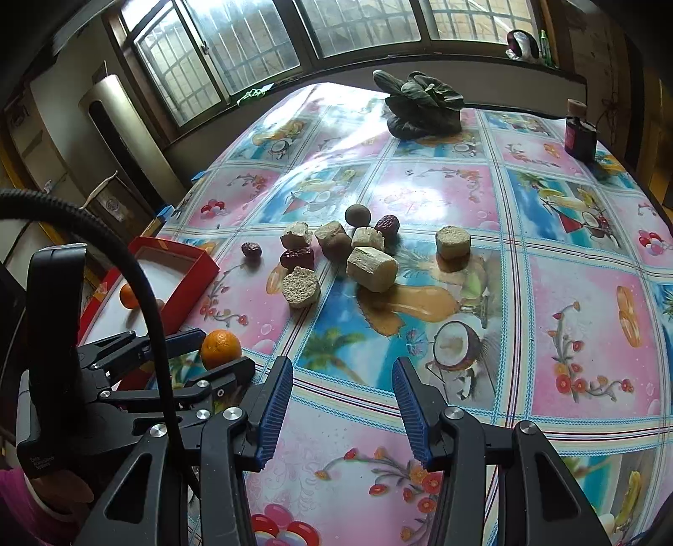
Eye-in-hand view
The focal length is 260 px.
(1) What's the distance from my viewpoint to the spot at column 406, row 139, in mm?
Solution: approx. 336 millimetres
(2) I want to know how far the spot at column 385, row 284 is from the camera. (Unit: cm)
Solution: approx. 17.9 centimetres
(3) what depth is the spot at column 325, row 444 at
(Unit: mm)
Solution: approx. 133 millimetres
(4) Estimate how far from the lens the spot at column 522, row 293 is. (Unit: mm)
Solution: approx. 148 millimetres
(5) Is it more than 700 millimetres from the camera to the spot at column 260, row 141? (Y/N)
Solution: N
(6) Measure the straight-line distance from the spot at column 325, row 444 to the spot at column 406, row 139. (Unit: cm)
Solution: approx. 40.4 centimetres
